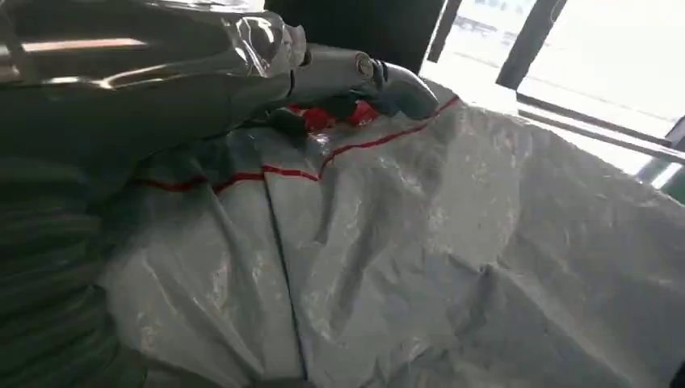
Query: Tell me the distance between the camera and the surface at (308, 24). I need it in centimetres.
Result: 28.7 cm
